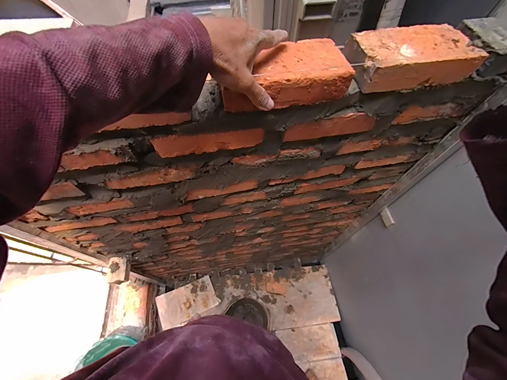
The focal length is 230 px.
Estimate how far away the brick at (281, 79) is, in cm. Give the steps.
Edges: (222, 90), (355, 71)
Actual size ≈ 20.8 cm
Apparent size = √((355 - 222)² + (90 - 71)²) = 134 px
Distance from the camera = focal length · actual size / apparent size = 230 · 20.8 / 134 = 35.7 cm
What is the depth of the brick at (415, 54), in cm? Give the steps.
Edges: (352, 66), (484, 50)
Actual size ≈ 21.8 cm
Apparent size = √((484 - 352)² + (66 - 50)²) = 133 px
Distance from the camera = focal length · actual size / apparent size = 230 · 21.8 / 133 = 37.7 cm
